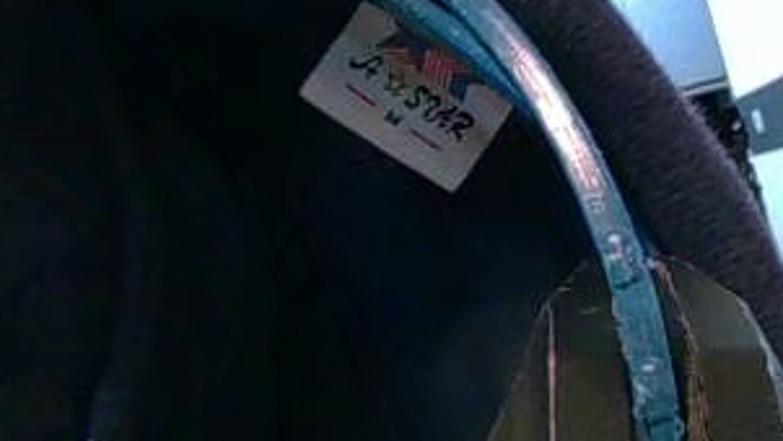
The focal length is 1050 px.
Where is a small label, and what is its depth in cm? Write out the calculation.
Pixel: (405, 97)
Edge pixels: (332, 45), (484, 149)
Size in the image = sqrt((484 - 332)**2 + (149 - 45)**2) = 184 px
Actual size ~ 2.4 cm
Distance from the camera = focal length * actual size / size in the image = 1050 * 2.4 / 184 = 13.7 cm
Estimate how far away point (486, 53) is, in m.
0.099
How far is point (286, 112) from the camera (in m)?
0.140
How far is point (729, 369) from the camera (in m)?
0.078
